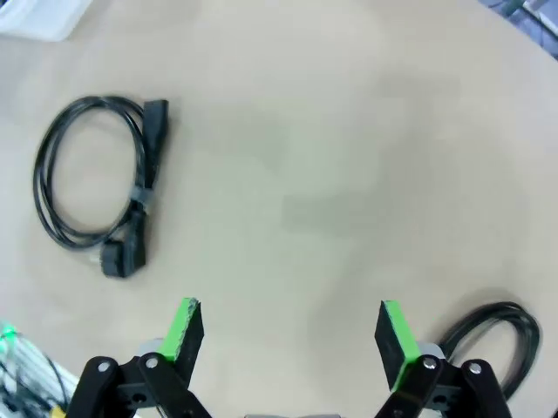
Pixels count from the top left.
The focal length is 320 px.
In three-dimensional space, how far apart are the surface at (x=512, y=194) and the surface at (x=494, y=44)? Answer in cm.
Approximately 16.2 cm
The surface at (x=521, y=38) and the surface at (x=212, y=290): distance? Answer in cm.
Approximately 43.5 cm
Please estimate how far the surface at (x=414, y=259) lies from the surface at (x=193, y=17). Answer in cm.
Approximately 31.3 cm
